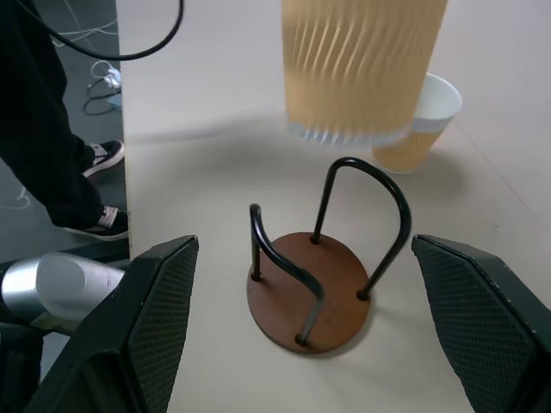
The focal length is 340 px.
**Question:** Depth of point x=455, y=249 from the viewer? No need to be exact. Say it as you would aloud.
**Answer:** Eight centimetres.

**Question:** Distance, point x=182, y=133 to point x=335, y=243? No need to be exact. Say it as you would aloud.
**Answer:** Twenty-two centimetres.

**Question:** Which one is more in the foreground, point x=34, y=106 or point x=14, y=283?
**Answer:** Point x=14, y=283.

